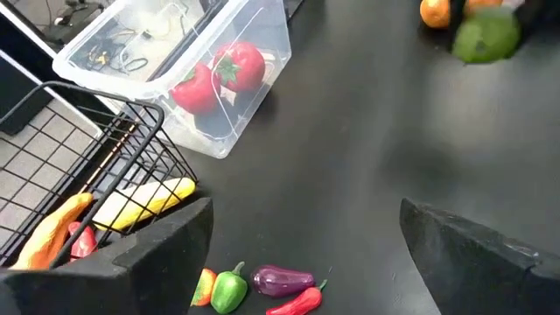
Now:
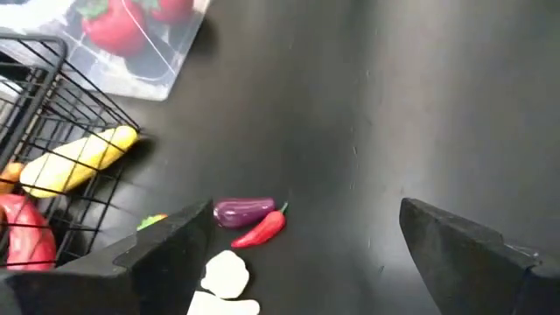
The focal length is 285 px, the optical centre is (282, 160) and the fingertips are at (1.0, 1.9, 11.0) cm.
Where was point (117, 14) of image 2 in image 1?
[200, 82]
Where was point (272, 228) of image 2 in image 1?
[308, 305]
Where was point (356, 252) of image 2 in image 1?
out of view
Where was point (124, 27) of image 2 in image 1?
[203, 92]
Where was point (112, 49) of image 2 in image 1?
[187, 108]
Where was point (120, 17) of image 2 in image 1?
[202, 84]
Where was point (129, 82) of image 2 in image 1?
[196, 137]
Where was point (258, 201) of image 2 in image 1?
[297, 274]
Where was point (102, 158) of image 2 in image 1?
[163, 206]
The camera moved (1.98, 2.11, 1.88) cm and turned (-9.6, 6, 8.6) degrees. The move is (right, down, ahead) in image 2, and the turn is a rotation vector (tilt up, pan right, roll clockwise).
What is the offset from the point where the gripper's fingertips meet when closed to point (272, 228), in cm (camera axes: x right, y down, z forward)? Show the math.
Same point in image 1: (308, 305)
Lens distortion: small
With the camera's turn undone = (308, 305) rotated by (9.6, -6, -8.6) degrees = (294, 246)
Disparity in x = 294 - 272 = 22 px
Pixels from centre = 294 - 282 = 12 px
Depth = (focal length * move right - pixels from centre * move ahead) / disparity = (285 * 1.98 - 12 * 1.88) / 22 = (564.3 - 22.56) / 22 = 541.74 / 22 = 24.6 cm
Right of the camera = (x - centre x) * depth / focal length = (272 - 282) * 24.6 / 285 = -0.9 cm
Down from the camera = (y - centre y) * depth / focal length = (228 - 160) * 24.6 / 285 = 5.9 cm
Offset = (right, down, depth) - fingertips = (-0.9, 5.9, 24.6) - (1.0, 1.9, 11.0) = (-1.9, 4.0, 13.6) cm
Between the fingers? no
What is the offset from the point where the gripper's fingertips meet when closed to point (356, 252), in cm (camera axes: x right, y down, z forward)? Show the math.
Same point in image 1: out of view, so can't triangulate
Depth by eye: about 23.0 cm
Right of the camera = (x - centre x) * depth / focal length = (356 - 282) * 23.0 / 285 = 6.0 cm
Down from the camera = (y - centre y) * depth / focal length = (252 - 160) * 23.0 / 285 = 7.4 cm
Offset = (right, down, depth) - fingertips = (6.0, 7.4, 23.0) - (1.0, 1.9, 11.0) = (5.0, 5.5, 12.0) cm
Between the fingers? no
